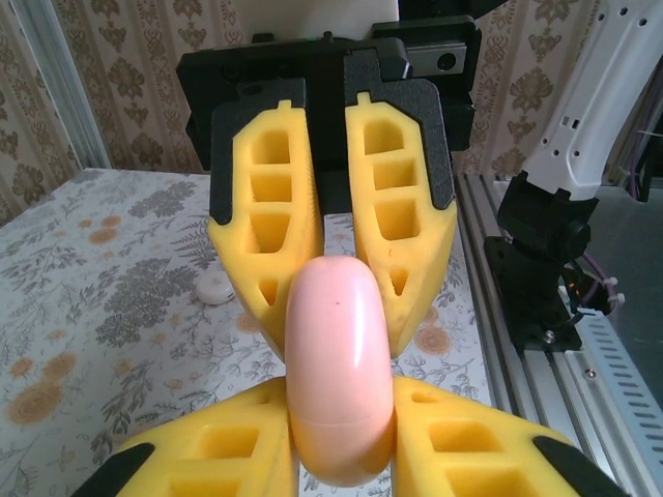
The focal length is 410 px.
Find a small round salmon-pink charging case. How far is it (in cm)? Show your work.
Position in the image: (340, 342)
Opposite edges: (286, 372), (391, 369)
Size in the image = √((391 - 286)² + (372 - 369)²) = 105 px
Physical size ≈ 1.9 cm
Depth = focal length · physical size / size in the image = 410 · 1.9 / 105 = 7.4 cm
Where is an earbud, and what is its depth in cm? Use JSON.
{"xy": [215, 289], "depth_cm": 48.7}
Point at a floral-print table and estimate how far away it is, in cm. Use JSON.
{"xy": [93, 311], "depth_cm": 47.9}
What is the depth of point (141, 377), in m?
0.405
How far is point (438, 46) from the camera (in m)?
0.130
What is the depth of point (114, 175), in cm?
76.4
